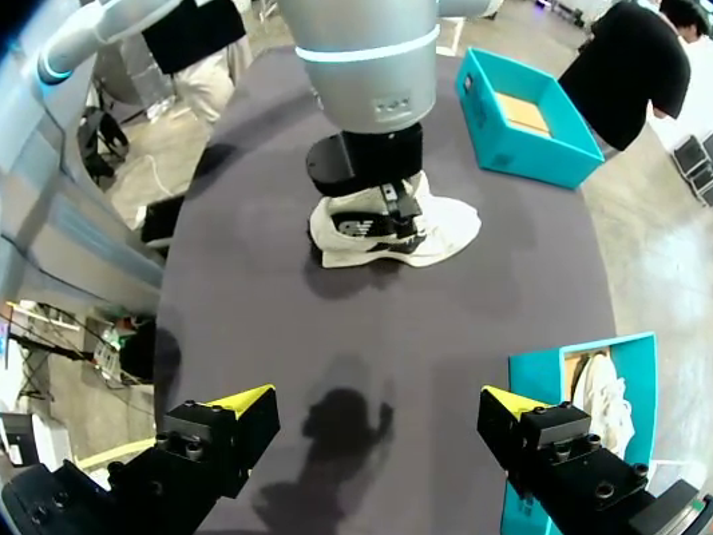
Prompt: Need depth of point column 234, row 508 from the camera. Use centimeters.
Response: approx. 31.7 centimeters

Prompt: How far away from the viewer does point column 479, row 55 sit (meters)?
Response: approx. 0.572 meters

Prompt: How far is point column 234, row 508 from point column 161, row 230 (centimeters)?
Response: approx. 104.7 centimeters

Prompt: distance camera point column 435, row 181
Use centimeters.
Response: approx. 54.2 centimeters

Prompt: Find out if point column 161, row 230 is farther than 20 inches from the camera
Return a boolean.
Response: true

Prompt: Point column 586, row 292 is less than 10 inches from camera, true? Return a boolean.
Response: false

